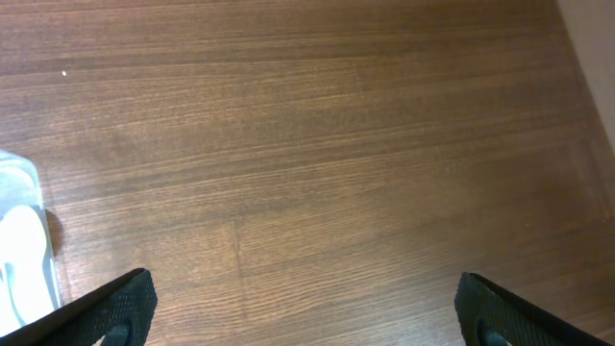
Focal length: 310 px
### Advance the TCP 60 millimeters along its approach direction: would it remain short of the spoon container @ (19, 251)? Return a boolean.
True

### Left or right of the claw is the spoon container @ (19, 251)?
Left, judging by the image.

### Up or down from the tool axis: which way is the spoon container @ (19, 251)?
Move the gripper down.

